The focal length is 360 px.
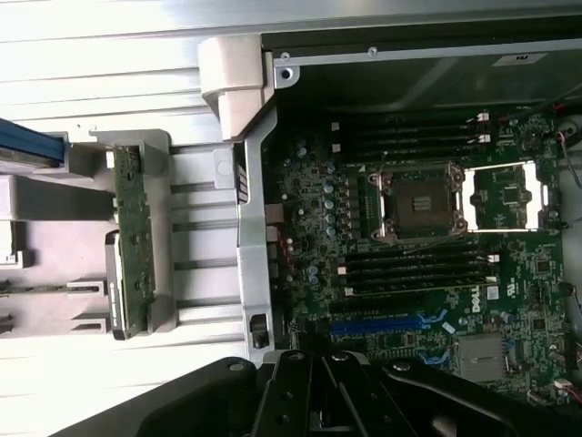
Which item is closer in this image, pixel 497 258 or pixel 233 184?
pixel 233 184

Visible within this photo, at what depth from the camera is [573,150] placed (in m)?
0.37

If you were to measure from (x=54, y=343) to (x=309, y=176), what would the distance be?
0.32 metres

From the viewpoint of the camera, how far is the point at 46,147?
30.2 cm

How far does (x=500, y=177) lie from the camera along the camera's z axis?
0.36 meters

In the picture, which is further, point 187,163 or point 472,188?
point 187,163

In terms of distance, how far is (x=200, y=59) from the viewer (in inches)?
8.18

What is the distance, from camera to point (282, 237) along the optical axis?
349 millimetres

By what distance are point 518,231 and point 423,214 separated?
100mm

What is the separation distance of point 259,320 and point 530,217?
259 millimetres

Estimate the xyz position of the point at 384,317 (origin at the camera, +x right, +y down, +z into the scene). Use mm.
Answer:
(93, 93, 354)

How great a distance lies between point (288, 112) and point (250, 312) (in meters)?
0.20

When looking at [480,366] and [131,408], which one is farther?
[480,366]

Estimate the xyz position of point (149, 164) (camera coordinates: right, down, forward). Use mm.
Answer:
(-132, -55, 336)

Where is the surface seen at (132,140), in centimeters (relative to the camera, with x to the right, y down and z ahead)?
(-16.0, -8.3, 36.1)

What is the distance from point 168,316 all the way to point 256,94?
0.25m

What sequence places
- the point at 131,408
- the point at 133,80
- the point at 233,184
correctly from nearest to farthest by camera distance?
the point at 131,408, the point at 233,184, the point at 133,80

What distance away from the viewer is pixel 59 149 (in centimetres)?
31.8

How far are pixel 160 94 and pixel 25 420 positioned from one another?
370mm

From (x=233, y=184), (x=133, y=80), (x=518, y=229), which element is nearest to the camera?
(x=233, y=184)

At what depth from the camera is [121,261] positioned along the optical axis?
287mm

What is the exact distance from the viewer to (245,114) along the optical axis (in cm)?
20.3

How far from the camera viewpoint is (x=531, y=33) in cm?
20.3
